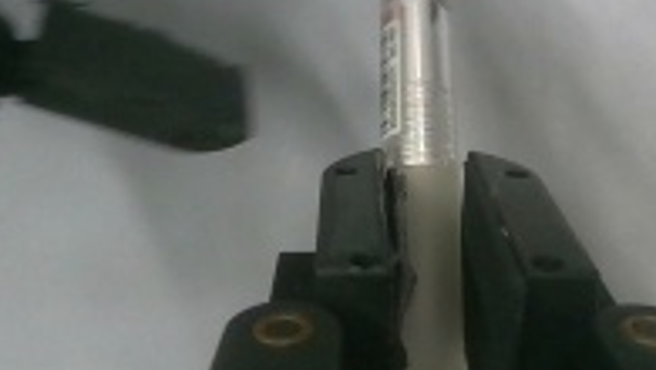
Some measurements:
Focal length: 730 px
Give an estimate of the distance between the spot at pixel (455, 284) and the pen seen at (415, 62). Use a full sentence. Measured in 3D, the distance from the spot at pixel (455, 284) to the pen seen at (415, 62) is 2.8 centimeters.
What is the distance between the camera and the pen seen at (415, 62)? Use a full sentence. By my estimate, the pen seen at (415, 62) is 9.3 centimeters from the camera.
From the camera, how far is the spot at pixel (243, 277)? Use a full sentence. The spot at pixel (243, 277) is at a depth of 18.9 centimeters.
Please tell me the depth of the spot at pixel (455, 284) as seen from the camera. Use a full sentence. From the viewpoint of this photo, the spot at pixel (455, 284) is 8.9 centimeters away.
